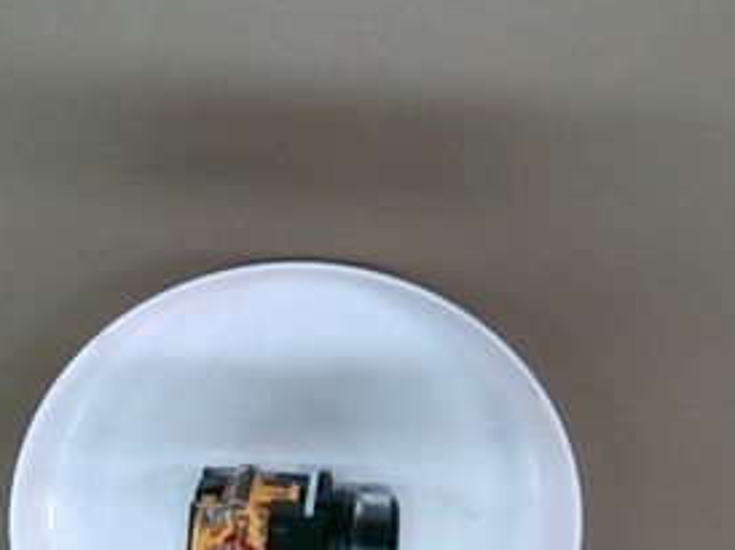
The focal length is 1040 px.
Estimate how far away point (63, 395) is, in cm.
32.5
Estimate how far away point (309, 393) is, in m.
0.345
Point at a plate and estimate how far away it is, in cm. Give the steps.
Pixel: (301, 368)
Opposite edges: (12, 521), (580, 521)
Span in pixels = 580 - 12 = 568 px
Real span ≈ 18.5 cm
Distance from the camera = focal length * real span / span in pixels = 1040 * 18.5 / 568 = 33.9 cm
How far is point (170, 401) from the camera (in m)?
0.343
